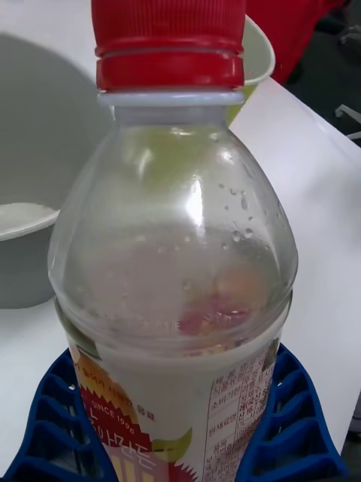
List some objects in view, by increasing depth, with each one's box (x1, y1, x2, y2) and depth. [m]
gray bowl: [0, 35, 112, 309], 0.307 m
green paper cup: [229, 16, 275, 122], 0.393 m

